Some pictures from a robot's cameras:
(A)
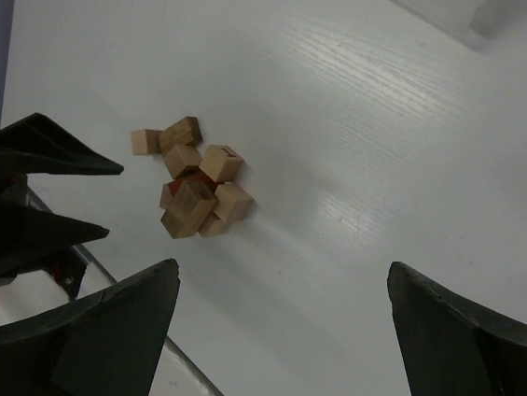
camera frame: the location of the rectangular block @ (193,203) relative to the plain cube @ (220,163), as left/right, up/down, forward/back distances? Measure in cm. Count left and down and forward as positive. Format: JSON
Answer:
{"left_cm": 2.4, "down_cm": 4.2, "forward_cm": -1.5}
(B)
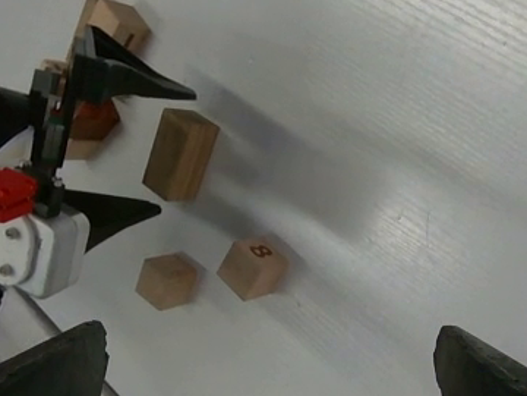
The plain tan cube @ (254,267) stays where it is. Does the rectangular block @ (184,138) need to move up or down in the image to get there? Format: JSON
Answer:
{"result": "down"}
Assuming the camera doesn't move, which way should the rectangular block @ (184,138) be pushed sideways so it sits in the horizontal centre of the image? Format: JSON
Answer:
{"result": "right"}
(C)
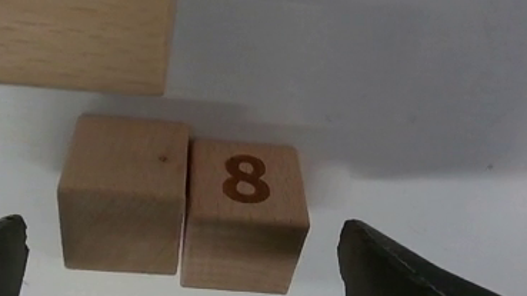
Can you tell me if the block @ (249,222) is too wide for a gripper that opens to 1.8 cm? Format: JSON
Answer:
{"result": true}
